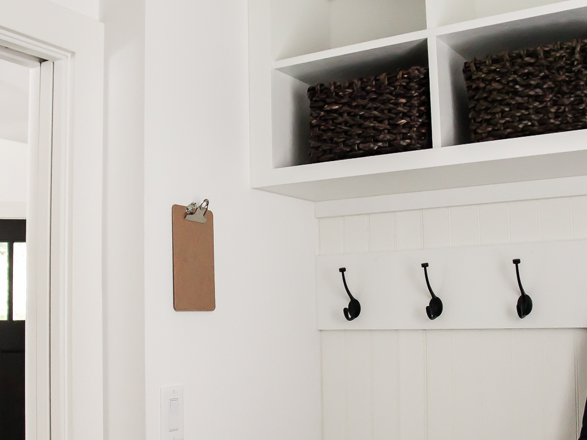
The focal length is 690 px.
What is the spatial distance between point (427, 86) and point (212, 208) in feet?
1.60

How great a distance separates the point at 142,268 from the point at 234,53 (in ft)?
1.87

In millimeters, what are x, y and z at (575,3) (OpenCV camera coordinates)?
(493, -380, 1235)

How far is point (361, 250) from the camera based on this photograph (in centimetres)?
169

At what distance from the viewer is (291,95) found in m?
1.59

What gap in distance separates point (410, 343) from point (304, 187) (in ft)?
1.47

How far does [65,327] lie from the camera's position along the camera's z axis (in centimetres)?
118

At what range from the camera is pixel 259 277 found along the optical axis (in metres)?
1.50

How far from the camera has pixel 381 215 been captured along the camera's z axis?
5.49 feet

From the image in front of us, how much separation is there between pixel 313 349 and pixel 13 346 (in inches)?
29.5

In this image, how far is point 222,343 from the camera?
1358mm

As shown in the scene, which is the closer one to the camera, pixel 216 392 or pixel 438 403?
pixel 216 392

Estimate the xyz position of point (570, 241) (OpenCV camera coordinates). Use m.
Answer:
(0.58, 0.05, 1.47)

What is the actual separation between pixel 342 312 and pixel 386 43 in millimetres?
650

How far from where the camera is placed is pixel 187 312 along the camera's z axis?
1270 mm

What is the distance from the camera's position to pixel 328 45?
176cm

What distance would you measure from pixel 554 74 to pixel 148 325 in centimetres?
84

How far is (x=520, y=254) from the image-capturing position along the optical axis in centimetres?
150

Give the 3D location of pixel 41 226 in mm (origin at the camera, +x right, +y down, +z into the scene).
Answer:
(-446, 12, 1199)

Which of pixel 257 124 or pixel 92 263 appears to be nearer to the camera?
pixel 92 263

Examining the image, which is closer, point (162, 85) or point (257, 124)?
point (162, 85)
